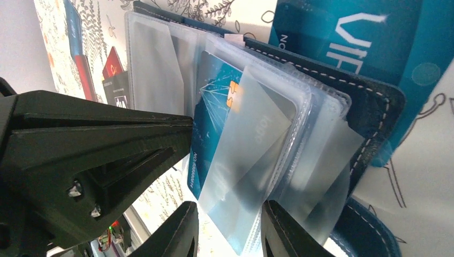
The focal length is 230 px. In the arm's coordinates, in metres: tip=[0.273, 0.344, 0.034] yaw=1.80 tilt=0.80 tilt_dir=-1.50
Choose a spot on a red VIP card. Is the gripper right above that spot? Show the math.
Red VIP card: pixel (112, 69)
Where the gripper would land: (246, 203)
Offset right in the picture ~ -0.181 m
Offset up in the picture ~ 0.050 m
Picture right, in the arm's axes = (cos(yaw), sin(yaw)) = (cos(1.80), sin(1.80)) = (-0.227, 0.974)
Picture up, in the arm's axes = (-sin(yaw), cos(yaw)) = (-0.974, -0.227)
Move = offset right * picture right + offset up * picture up = -0.181 * (-0.227, 0.974) + 0.050 * (-0.974, -0.227) = (-0.008, -0.188) m
New position = tip + move = (0.273, 0.344) + (-0.008, -0.188) = (0.265, 0.156) m
Length of the move = sqrt((-0.008)**2 + (-0.188)**2) = 0.188 m
Lined up (within 0.02 m)? 0.188 >= 0.02, so no
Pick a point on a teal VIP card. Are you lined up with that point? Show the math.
Teal VIP card: pixel (383, 39)
Where the gripper would land: (246, 203)
Offset right in the picture ~ 0.038 m
Offset up in the picture ~ 0.065 m
Picture right, in the arm's axes = (cos(yaw), sin(yaw)) = (cos(1.80), sin(1.80)) = (-0.227, 0.974)
Picture up, in the arm's axes = (-sin(yaw), cos(yaw)) = (-0.974, -0.227)
Move = offset right * picture right + offset up * picture up = 0.038 * (-0.227, 0.974) + 0.065 * (-0.974, -0.227) = (-0.072, 0.022) m
New position = tip + move = (0.273, 0.344) + (-0.072, 0.022) = (0.201, 0.366) m
Length of the move = sqrt((-0.072)**2 + 0.022**2) = 0.075 m
Lined up (within 0.02 m)? 0.075 >= 0.02, so no
